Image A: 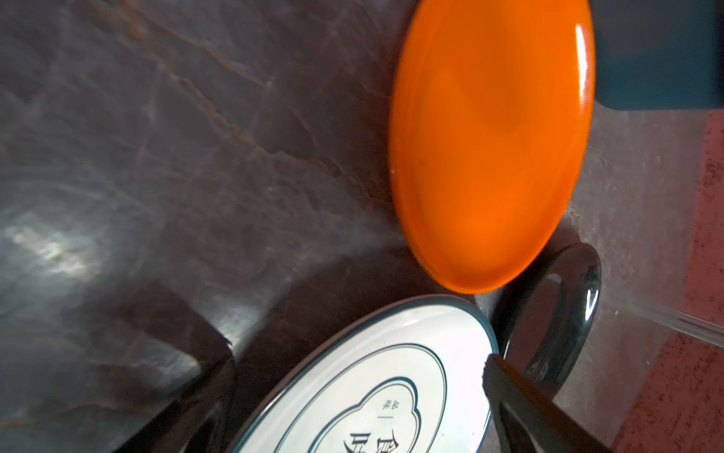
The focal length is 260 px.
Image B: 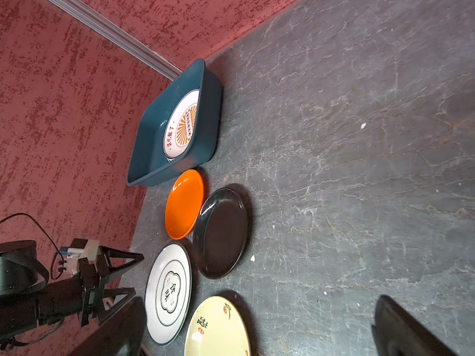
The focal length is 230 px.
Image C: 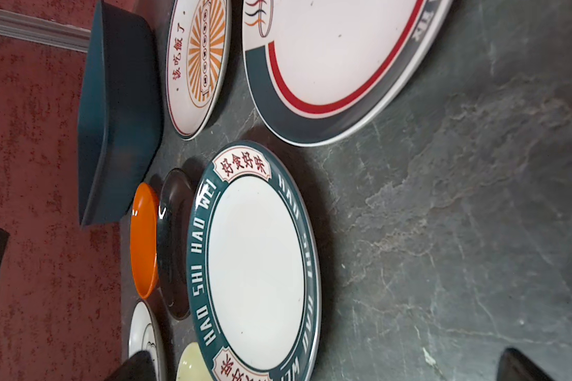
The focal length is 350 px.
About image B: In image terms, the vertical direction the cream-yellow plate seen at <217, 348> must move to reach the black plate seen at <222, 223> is up.
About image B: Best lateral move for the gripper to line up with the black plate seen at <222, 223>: left.
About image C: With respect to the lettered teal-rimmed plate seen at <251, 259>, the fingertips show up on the right side of the frame.
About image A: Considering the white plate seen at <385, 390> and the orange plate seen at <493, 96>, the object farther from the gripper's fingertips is the orange plate.
